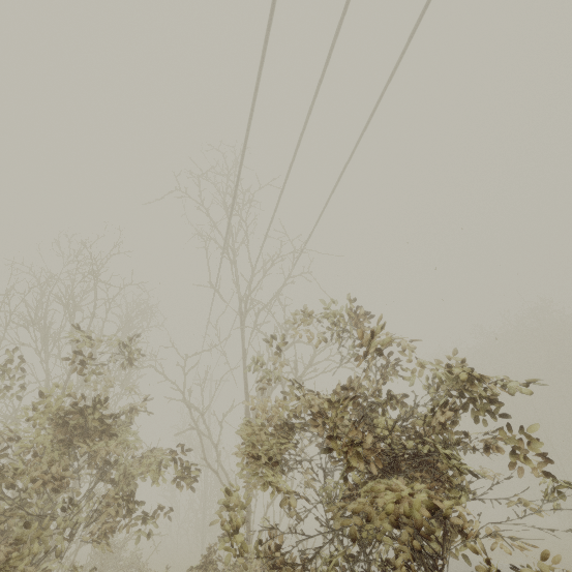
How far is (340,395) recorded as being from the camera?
15.0ft

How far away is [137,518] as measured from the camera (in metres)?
4.49

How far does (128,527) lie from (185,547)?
84.8 feet

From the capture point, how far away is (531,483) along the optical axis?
26105mm

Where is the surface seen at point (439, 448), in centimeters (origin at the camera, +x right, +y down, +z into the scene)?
(115, 125, 247)

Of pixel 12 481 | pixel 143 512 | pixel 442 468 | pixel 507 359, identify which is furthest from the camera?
pixel 507 359

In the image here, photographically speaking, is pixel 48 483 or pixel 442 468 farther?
pixel 48 483

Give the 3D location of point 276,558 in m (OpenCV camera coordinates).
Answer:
(-0.09, 2.45, 2.81)

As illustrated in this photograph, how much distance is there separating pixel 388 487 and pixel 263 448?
1532 millimetres

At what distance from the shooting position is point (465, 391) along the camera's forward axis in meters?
2.91

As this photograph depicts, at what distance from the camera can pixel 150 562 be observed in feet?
61.4

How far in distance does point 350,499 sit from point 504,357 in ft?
105

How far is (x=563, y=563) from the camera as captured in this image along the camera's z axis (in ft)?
49.6

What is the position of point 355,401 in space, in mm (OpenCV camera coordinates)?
(648, 1119, 3077)

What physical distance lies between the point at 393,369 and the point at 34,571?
17.0ft

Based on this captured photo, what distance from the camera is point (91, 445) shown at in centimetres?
387

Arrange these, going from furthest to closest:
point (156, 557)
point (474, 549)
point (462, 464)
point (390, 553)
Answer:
point (156, 557) → point (390, 553) → point (462, 464) → point (474, 549)

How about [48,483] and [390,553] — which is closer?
[48,483]

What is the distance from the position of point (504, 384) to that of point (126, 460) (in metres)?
5.15

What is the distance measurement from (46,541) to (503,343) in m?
33.6

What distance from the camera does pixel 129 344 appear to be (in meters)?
5.18

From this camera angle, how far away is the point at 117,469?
4.69 metres

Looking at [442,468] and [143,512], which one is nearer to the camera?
[442,468]
